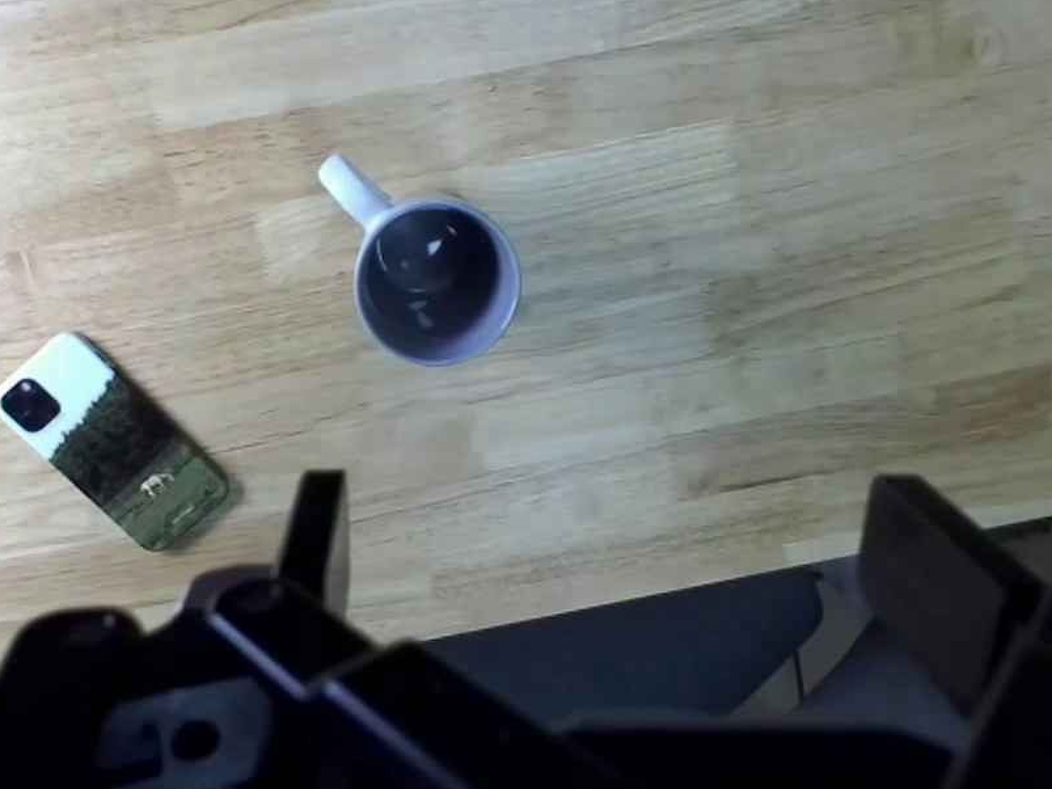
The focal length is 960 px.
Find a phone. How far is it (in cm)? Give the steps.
Position in the image: (110, 441)
Edge pixels: (27, 360), (203, 527)
Span in pixels = sqrt((203 - 27)**2 + (527 - 360)**2) = 243 px
Real span ~ 15.4 cm
Depth = focal length * real span / span in pixels = 960 * 15.4 / 243 = 60.8 cm
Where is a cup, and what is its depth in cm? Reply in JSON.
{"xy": [438, 285], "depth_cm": 59.7}
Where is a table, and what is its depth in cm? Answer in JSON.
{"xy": [831, 285], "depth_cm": 63.5}
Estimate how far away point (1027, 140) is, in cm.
61.5
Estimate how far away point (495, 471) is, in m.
0.658
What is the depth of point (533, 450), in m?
0.656
